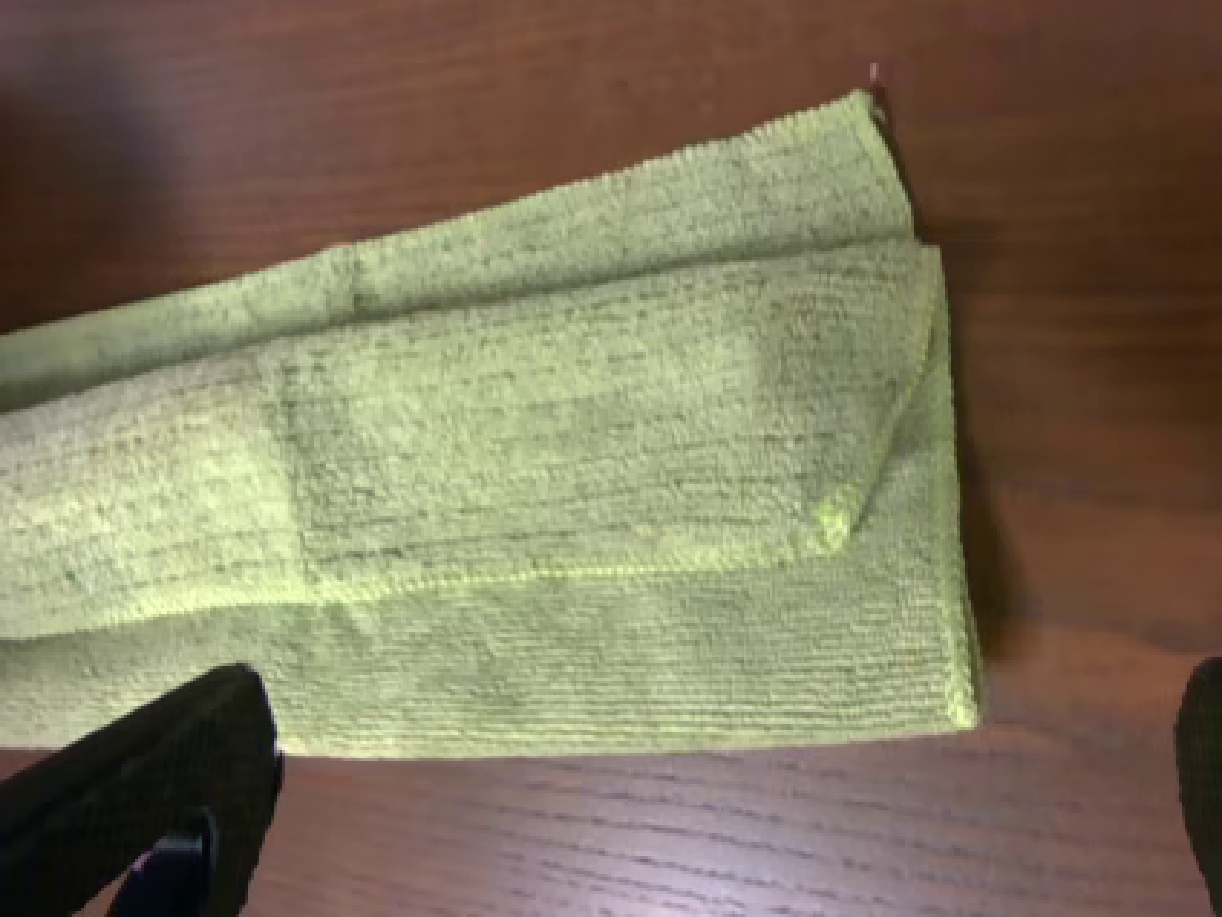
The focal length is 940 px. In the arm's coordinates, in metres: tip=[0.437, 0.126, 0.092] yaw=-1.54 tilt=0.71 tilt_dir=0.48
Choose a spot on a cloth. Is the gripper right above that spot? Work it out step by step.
Cloth: pixel (505, 468)
Going straight down, the gripper lands at: (888, 665)
Error right in the image ≈ -0.080 m
Error up in the image ≈ 0.040 m
Image right, in the arm's axes = (cos(yaw), sin(yaw)) = (cos(-1.54), sin(-1.54)) = (0.031, -1.000)
Image up, in the arm's axes = (-sin(yaw), cos(yaw)) = (1.000, 0.031)
Move = error right × image right + error up × image up = -0.080 × (0.031, -1.000) + 0.040 × (1.000, 0.031) = (0.038, 0.081) m
Target = tip + move = (0.437, 0.126) + (0.038, 0.081) = (0.475, 0.207) m
Length of the move = √(0.038² + 0.081²) = 0.089 m
Lined up (within 0.02 m)? 0.089 ≥ 0.02, so no
